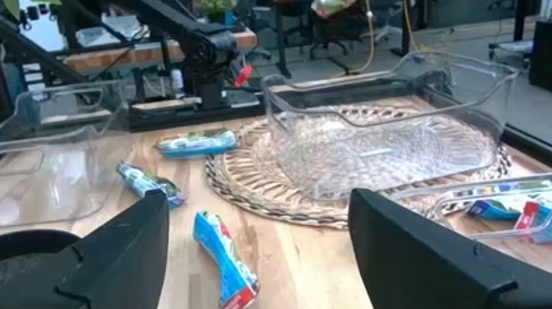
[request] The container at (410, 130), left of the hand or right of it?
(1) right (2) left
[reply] (1)
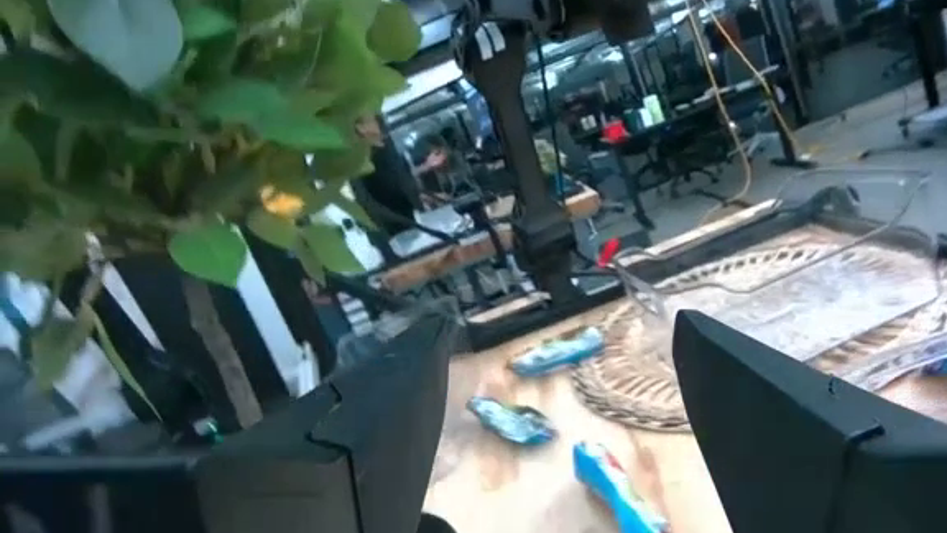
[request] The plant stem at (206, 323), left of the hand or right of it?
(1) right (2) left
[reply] (2)
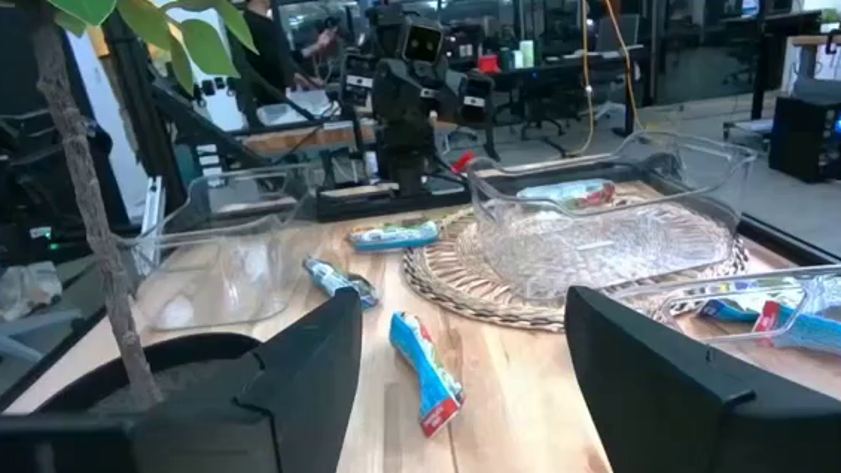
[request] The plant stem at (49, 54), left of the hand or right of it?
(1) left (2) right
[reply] (1)
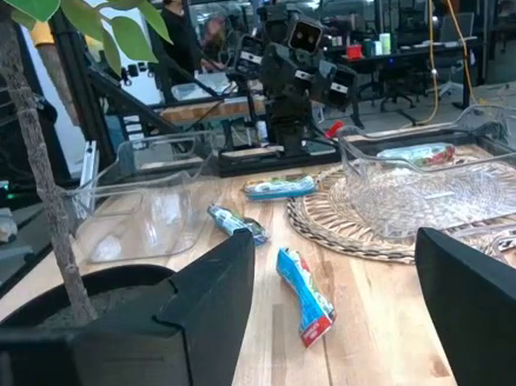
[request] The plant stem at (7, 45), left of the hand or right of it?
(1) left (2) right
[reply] (1)
